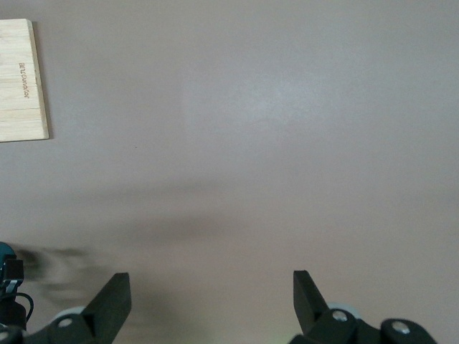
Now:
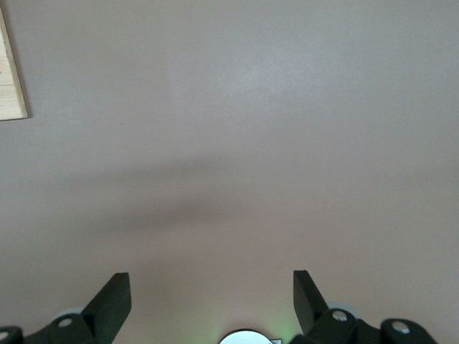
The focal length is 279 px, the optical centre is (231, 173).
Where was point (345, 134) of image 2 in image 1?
[348, 163]
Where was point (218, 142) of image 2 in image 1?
[226, 167]
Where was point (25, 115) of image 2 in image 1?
[47, 136]
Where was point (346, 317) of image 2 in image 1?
on the gripper
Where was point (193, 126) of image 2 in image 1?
[203, 152]
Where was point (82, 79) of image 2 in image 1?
[102, 105]
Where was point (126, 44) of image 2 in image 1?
[145, 75]
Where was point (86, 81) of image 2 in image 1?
[105, 107]
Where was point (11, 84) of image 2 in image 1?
[37, 108]
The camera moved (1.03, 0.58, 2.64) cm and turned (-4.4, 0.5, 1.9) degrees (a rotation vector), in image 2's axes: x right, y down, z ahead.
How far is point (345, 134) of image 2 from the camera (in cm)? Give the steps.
In image 1: (348, 163)
Lens distortion: small
Without the rotation = (348, 163) rotated by (4.4, -0.5, -1.9) degrees = (345, 138)
Parallax in y = 138 - 134 = 4 px, too small to triangulate
Estimated depth ~ 57.2 cm
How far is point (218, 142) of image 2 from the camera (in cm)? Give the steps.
In image 1: (226, 167)
Lens distortion: small
Without the rotation = (226, 167) rotated by (4.4, -0.5, -1.9) degrees = (223, 146)
Parallax in x = 223 - 218 = 5 px, too small to triangulate
Estimated depth ~ 57.3 cm
